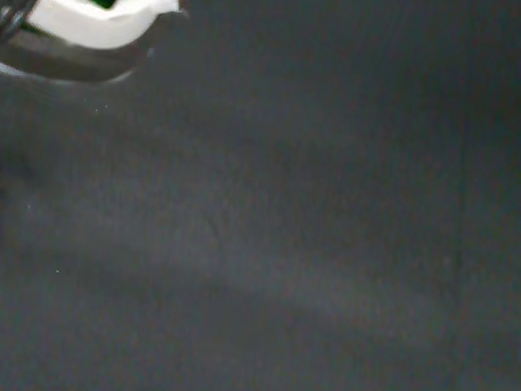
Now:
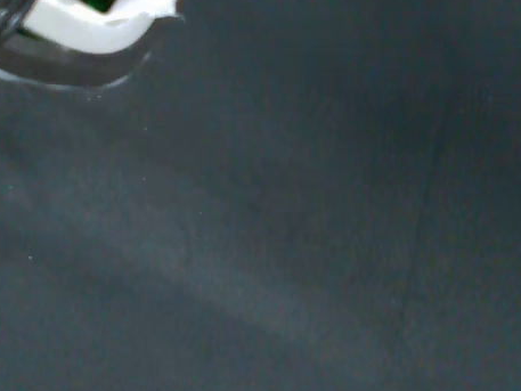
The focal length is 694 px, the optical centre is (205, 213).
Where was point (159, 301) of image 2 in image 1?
[195, 297]
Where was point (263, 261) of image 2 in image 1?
[299, 242]
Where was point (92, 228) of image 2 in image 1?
[117, 234]
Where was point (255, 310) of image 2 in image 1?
[298, 292]
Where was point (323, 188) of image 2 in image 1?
[351, 160]
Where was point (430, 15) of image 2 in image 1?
out of view
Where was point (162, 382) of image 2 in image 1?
[210, 378]
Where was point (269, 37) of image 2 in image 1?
[271, 20]
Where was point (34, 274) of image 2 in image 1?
[64, 287]
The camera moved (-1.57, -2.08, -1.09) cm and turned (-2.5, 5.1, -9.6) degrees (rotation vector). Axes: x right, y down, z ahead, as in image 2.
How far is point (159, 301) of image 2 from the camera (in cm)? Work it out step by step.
Same point in image 1: (195, 297)
Lens distortion: small
Without the rotation = (195, 297) rotated by (2.5, -5.1, 9.6) degrees = (122, 259)
Disparity in y = 259 - 301 = -42 px
Pixels from centre = 259 - 213 = 46 px
Depth = (focal length · move down - pixels from centre · move ahead) / disparity = (694 · (-2.08) - 46 · (-1.09)) / (-42) = (-1443.52 - (-50.14)) / (-42) = -1393.38 / (-42) = 33.2 cm
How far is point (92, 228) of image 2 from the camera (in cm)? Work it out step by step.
Same point in image 1: (117, 234)
Lens distortion: small
Without the rotation = (117, 234) rotated by (2.5, -5.1, 9.6) degrees = (54, 183)
Disparity in y = 183 - 228 = -45 px
Pixels from centre = 183 - 213 = -30 px
Depth = (focal length · move down - pixels from centre · move ahead) / disparity = (694 · (-2.08) - (-30) · (-1.09)) / (-45) = (-1443.52 - 32.7) / (-45) = -1476.22 / (-45) = 32.8 cm
